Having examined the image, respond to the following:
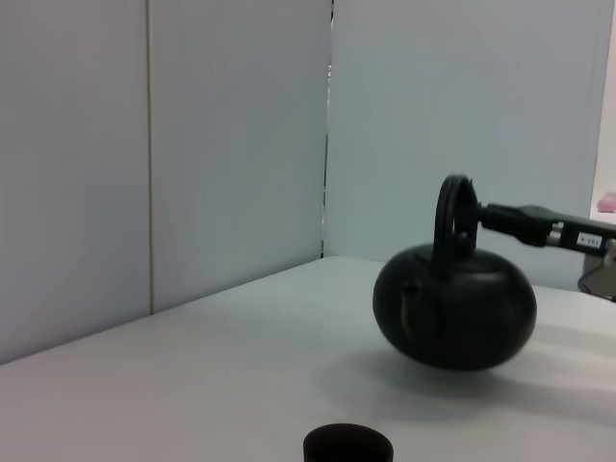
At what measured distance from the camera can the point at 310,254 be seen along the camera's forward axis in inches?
38.72

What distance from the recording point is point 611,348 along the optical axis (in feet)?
1.929

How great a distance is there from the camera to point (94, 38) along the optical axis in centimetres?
55.1

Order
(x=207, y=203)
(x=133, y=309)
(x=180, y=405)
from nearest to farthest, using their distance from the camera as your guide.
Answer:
(x=180, y=405) < (x=133, y=309) < (x=207, y=203)

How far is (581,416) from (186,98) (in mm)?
501

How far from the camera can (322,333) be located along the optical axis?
0.613 metres

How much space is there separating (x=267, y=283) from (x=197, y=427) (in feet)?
1.349

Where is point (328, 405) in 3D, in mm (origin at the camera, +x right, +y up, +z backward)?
(21, -131, -448)

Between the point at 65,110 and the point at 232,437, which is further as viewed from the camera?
the point at 65,110

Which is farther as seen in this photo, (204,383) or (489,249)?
(489,249)

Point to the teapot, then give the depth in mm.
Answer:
(454, 306), 429 mm

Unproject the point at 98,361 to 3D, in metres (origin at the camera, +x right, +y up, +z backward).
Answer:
(-0.180, -0.114, -0.526)

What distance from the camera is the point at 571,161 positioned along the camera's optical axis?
0.819 meters

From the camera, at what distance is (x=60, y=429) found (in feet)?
1.328

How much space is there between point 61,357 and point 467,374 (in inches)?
14.20

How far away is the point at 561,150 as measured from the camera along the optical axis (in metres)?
0.822

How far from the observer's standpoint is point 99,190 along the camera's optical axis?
579mm

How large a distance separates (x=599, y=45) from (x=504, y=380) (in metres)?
0.509
